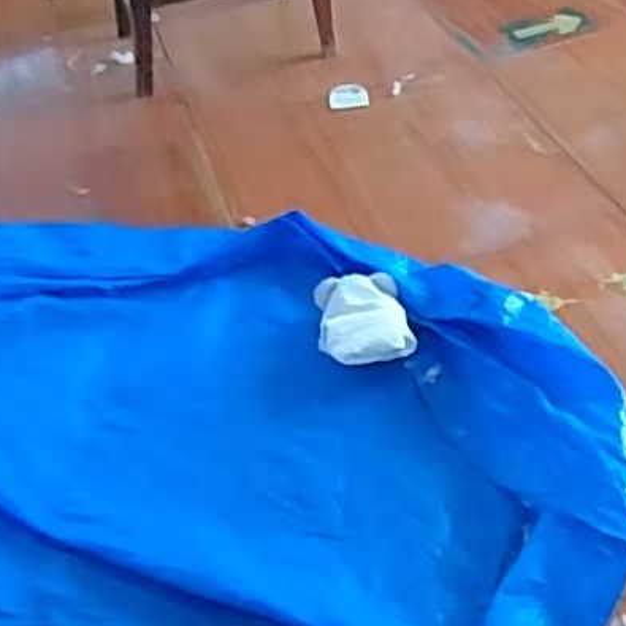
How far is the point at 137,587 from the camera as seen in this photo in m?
1.064

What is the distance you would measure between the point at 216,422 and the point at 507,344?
15.40 inches

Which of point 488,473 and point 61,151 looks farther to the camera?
point 61,151

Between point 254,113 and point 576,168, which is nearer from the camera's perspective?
point 576,168

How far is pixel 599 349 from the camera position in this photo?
4.113ft

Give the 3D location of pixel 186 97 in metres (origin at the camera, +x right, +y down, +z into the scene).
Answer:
(-0.251, -0.429, 1.897)

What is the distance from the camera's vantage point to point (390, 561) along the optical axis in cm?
105.4

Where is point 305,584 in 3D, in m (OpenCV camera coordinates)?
(-0.008, 0.297, 1.033)

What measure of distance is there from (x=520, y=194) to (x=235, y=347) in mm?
559

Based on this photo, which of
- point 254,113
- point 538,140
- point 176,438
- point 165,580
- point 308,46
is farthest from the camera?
point 308,46

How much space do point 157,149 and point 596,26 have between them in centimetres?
92.8

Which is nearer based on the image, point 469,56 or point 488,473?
point 488,473

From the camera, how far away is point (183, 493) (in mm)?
1159

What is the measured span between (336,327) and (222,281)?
0.231 meters

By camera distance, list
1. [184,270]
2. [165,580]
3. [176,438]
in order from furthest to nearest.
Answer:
1. [184,270]
2. [176,438]
3. [165,580]

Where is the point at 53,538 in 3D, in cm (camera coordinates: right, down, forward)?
(-30.4, 26.4, 112.2)

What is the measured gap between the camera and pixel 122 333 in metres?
1.382

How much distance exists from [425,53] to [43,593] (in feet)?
4.362

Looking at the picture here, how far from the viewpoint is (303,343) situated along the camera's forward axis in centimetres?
131.2

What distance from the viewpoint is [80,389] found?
4.291 feet

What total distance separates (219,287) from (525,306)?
466 mm

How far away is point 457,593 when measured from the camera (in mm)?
1012

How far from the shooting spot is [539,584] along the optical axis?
3.108 feet
